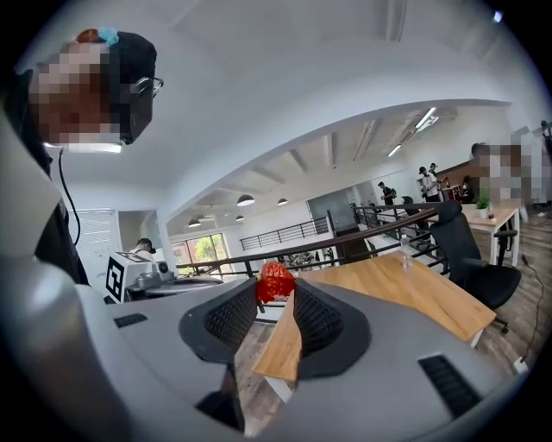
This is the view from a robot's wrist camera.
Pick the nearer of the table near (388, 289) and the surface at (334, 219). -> table near (388, 289)
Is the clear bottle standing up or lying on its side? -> The clear bottle is standing upright.
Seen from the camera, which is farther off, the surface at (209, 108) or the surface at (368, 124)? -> surface at (368, 124)
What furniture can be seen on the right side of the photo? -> Wooden-topped tables and a black office chair.
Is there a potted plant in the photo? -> Yes, there is a small green potted plant on a table on the right.
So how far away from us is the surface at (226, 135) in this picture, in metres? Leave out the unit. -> 1.59
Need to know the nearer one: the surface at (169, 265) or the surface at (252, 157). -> surface at (252, 157)
